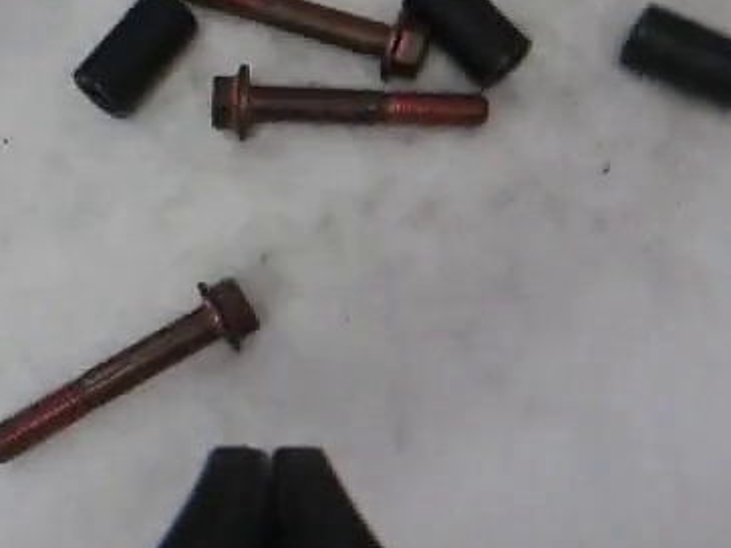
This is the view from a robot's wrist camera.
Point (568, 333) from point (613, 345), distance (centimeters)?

1.1 centimeters

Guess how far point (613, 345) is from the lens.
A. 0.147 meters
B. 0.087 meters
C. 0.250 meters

C. 0.250 meters

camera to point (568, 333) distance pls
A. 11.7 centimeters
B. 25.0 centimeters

B. 25.0 centimeters

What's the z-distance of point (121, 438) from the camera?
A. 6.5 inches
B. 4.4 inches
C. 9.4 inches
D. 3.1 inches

C. 9.4 inches

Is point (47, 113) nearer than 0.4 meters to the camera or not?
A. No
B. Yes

B. Yes

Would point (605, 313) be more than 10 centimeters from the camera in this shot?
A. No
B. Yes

B. Yes

